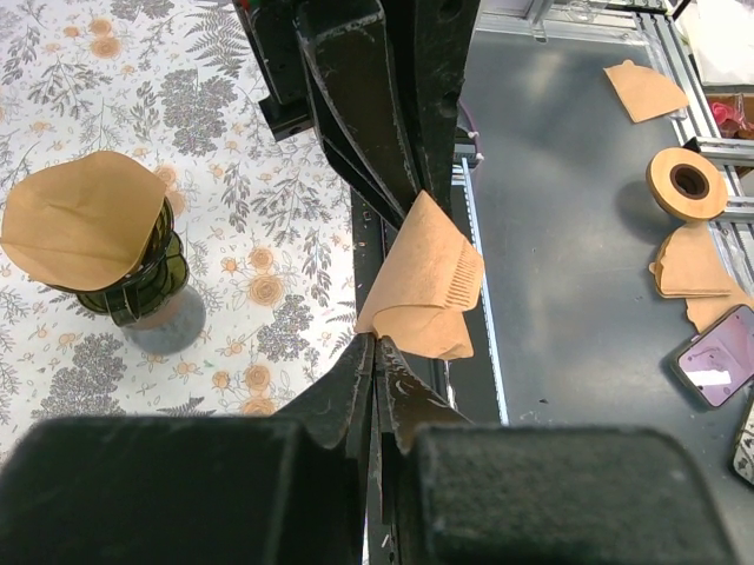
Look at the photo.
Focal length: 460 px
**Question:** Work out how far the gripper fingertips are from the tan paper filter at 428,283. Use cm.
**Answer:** That's about 2.7 cm.

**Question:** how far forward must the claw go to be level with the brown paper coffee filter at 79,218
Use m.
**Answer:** About 0.190 m along the axis.

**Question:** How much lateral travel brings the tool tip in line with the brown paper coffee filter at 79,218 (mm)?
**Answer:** Maybe 235 mm to the left.

